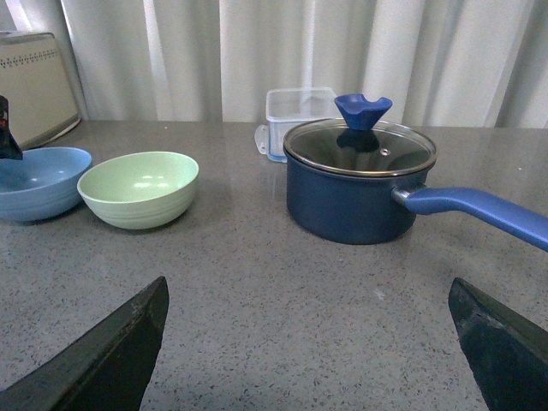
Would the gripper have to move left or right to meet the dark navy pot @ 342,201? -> right
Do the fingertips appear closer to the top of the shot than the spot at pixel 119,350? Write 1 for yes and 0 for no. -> 1
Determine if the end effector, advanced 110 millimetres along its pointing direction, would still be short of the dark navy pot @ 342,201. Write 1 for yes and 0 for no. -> 1
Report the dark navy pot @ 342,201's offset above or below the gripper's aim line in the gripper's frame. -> down 96 millimetres
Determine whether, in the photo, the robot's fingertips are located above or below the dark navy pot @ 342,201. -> below
